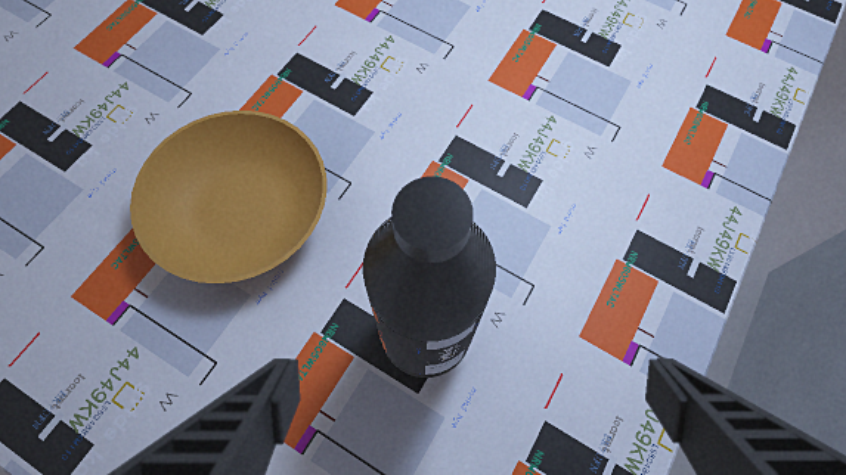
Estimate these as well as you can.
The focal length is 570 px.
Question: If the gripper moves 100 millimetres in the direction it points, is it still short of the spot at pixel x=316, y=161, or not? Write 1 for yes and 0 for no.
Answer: 1

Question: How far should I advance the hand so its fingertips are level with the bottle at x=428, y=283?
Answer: around 99 millimetres

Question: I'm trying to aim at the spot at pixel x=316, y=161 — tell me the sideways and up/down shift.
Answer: left 91 millimetres and up 3 millimetres

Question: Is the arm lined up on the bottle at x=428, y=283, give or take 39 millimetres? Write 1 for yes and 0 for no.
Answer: 1

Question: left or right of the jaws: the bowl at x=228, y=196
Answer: left

